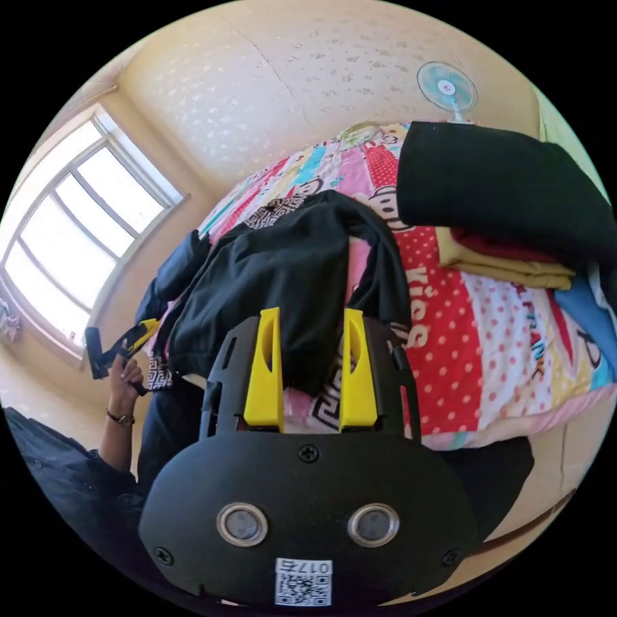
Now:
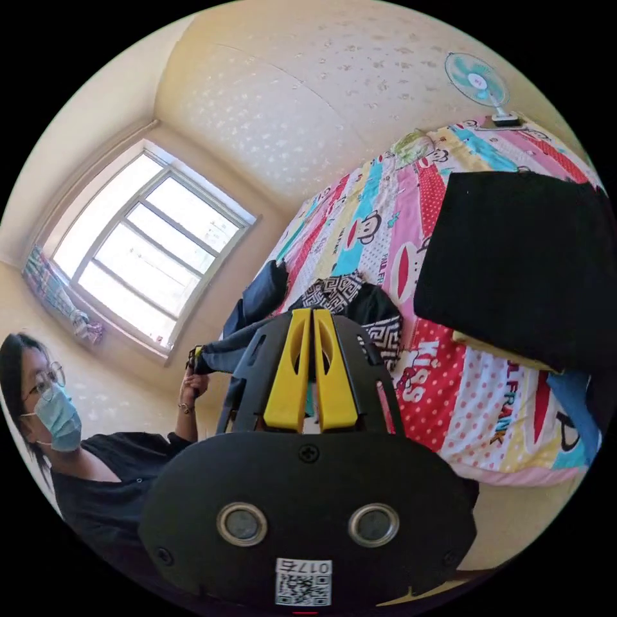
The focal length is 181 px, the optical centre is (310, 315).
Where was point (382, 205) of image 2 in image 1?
[324, 172]
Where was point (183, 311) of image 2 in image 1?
[97, 301]
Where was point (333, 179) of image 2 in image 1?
[272, 161]
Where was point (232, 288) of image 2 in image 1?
[148, 271]
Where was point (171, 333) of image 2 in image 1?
[85, 329]
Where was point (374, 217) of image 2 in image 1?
[315, 181]
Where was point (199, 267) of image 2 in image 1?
[116, 250]
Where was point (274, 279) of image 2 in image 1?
[194, 247]
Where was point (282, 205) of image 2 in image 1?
[213, 186]
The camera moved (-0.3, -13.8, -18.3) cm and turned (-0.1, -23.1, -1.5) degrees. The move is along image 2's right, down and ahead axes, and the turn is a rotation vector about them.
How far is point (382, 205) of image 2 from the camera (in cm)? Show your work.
In image 1: (324, 172)
Lens distortion: too large to triangulate
Depth ≈ 87.0 cm
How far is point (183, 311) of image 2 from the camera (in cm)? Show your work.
In image 1: (97, 301)
Lens distortion: too large to triangulate
Depth ≈ 213.6 cm
